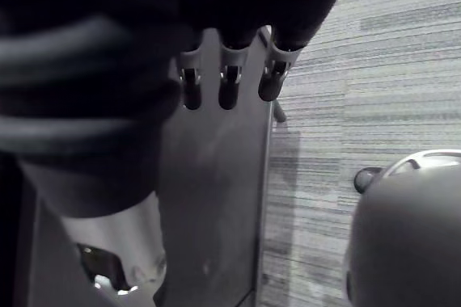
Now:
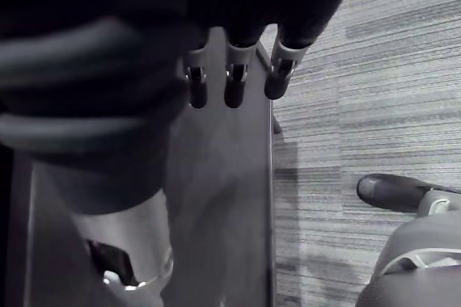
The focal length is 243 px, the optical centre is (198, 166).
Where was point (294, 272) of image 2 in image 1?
[285, 256]
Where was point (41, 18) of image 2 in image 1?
on the gripper
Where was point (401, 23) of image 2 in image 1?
[416, 18]
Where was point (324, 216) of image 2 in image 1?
[319, 205]
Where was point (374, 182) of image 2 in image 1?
[372, 176]
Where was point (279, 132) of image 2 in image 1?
[283, 120]
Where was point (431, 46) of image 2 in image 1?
[444, 45]
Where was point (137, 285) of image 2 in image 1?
on the gripper
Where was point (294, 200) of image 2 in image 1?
[292, 188]
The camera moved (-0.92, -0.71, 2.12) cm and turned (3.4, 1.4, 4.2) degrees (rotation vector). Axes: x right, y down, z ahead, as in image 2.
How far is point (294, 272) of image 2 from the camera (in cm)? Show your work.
In image 1: (285, 256)
Lens distortion: small
With the camera's turn undone = (285, 256) rotated by (-3.4, -1.4, -4.2) degrees = (287, 265)
Shift in x = 287 - 294 = -7 px, too small to triangulate
Estimated depth ~ 59.4 cm
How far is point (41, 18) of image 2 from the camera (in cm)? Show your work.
In image 1: it moves with the camera, so can't triangulate
Estimated depth ~ 3.8 cm
